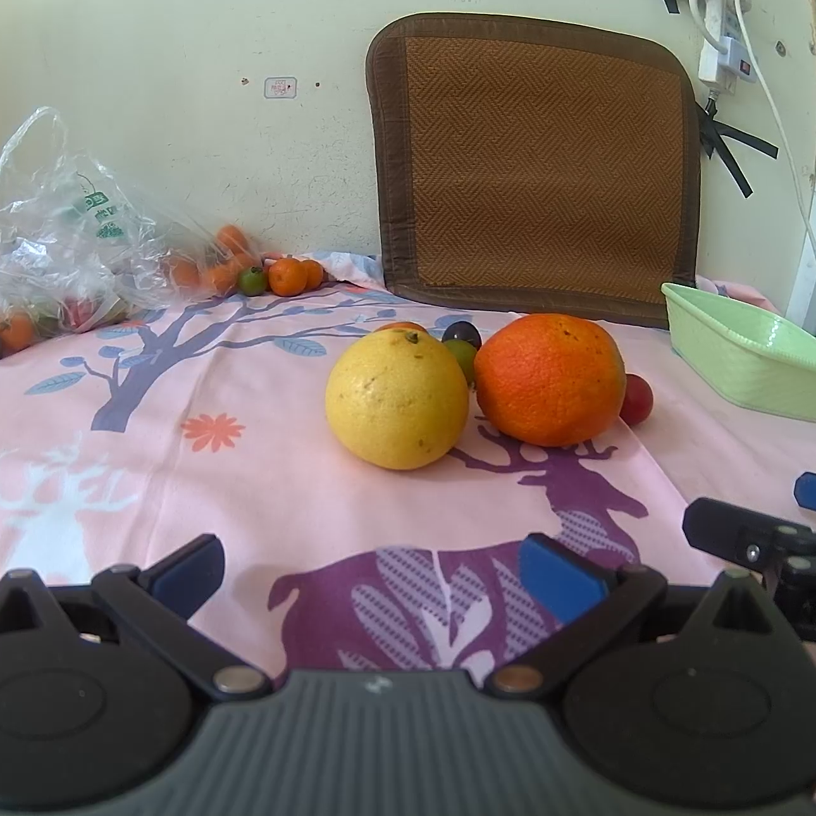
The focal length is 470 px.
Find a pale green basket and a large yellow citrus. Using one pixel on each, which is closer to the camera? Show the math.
Pale green basket: pixel (751, 355), depth ≈ 25.0 cm
Large yellow citrus: pixel (396, 397), depth ≈ 18.6 cm
Compare the depths: 18.6 < 25.0
Answer: large yellow citrus
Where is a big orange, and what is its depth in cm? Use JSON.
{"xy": [550, 377], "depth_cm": 19.4}
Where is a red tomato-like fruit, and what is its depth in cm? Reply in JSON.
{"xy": [638, 403], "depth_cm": 24.0}
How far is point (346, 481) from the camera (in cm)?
20.2
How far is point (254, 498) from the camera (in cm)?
19.0
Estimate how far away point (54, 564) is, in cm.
14.9
